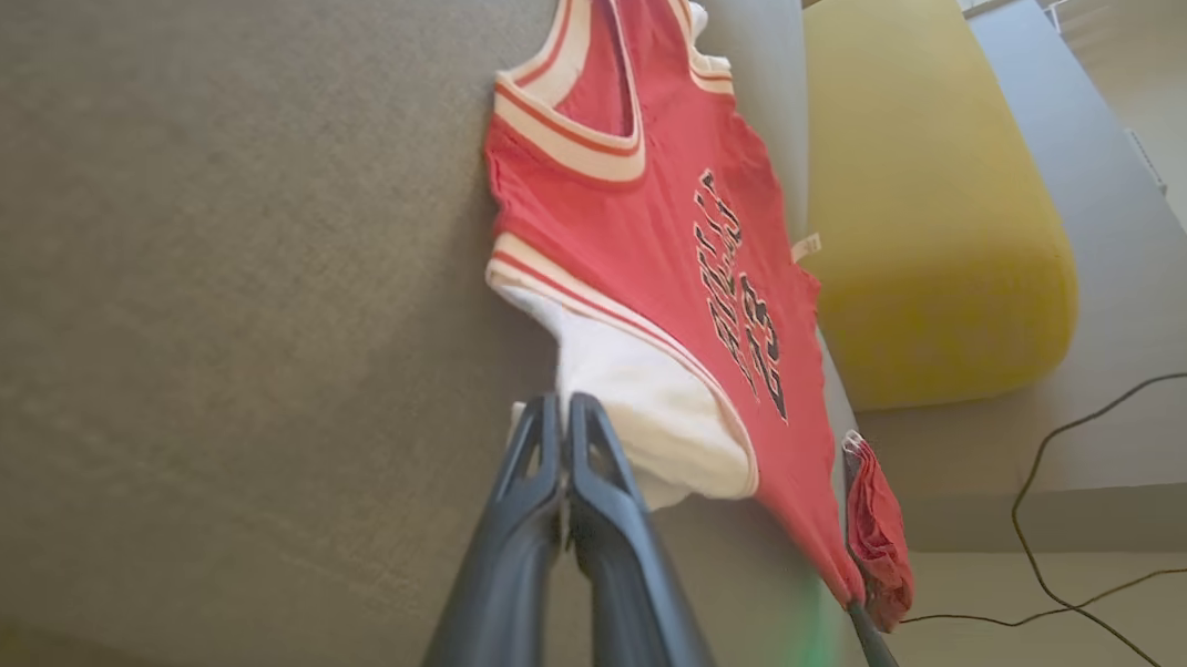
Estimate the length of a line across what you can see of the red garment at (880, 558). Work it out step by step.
Actual span ~ 20.2 cm
Edge pixels: (858, 435), (893, 628)
Span in the image = sqrt((893 - 858)**2 + (628 - 435)**2) = 196 px
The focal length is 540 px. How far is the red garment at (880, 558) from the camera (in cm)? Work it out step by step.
Distance from the camera = focal length * actual span / span in the image = 540 * 20.2 / 196 = 55.7 cm
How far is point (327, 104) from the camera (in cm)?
16.3
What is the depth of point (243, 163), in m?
0.14
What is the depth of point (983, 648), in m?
0.87
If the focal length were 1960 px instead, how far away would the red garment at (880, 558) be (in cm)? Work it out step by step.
Distance from the camera = focal length * actual span / span in the image = 1960 * 20.2 / 196 = 202.0 cm
